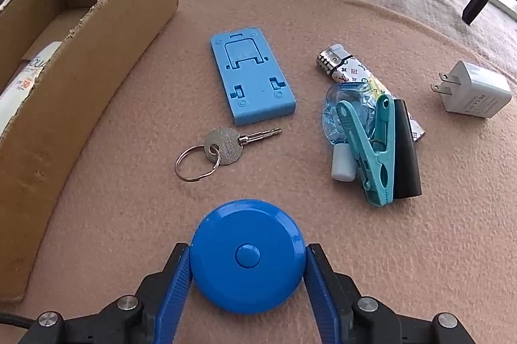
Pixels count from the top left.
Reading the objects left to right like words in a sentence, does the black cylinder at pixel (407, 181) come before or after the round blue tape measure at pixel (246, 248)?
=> After.
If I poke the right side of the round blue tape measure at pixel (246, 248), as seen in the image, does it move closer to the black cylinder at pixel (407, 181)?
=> No.
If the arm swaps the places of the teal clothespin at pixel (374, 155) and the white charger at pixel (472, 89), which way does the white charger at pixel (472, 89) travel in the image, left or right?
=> Left.
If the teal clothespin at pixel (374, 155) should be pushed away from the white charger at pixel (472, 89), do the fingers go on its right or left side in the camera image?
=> Right.
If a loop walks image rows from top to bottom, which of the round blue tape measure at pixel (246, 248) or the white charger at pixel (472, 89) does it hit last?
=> The round blue tape measure.
